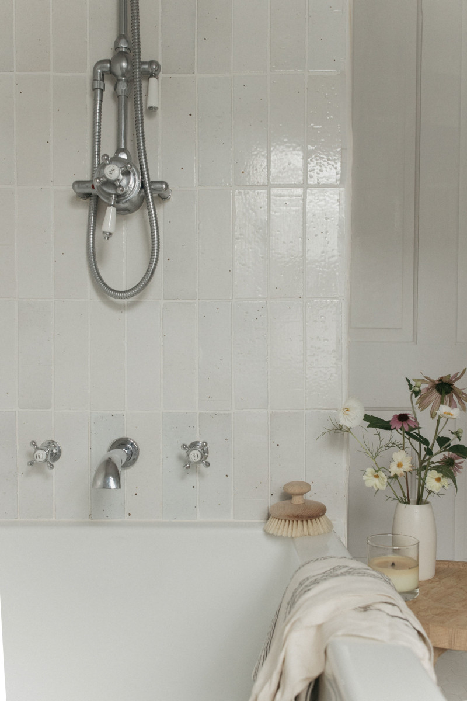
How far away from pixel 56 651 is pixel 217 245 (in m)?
0.88

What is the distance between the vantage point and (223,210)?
116 centimetres

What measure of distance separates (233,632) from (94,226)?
85 centimetres

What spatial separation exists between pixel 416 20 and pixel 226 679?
191 cm

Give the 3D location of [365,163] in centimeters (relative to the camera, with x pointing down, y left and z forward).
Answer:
(-60, -43, 175)

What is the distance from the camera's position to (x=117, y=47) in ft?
3.67

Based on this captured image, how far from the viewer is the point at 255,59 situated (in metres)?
1.15

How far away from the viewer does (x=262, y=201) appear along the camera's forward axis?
1.16m

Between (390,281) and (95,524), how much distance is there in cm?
117

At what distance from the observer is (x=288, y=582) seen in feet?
3.40

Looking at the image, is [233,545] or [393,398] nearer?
[233,545]

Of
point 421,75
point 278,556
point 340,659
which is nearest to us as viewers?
point 340,659

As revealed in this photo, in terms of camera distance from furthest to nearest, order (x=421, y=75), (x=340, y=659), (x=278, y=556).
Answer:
(x=421, y=75)
(x=278, y=556)
(x=340, y=659)

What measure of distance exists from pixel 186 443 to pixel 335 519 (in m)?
0.36

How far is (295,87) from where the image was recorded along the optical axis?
45.3 inches

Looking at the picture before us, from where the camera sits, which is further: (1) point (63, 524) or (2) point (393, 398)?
(2) point (393, 398)

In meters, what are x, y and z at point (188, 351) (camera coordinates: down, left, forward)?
(0.00, 0.10, 1.17)

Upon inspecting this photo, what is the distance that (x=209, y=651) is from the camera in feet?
3.43

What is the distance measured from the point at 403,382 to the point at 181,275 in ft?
3.06

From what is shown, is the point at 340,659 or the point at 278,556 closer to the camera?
the point at 340,659

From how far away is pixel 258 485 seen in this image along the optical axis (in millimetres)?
1171

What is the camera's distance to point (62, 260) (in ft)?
3.87

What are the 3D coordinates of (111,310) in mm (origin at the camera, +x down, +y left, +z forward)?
(-86, 263, 1178)
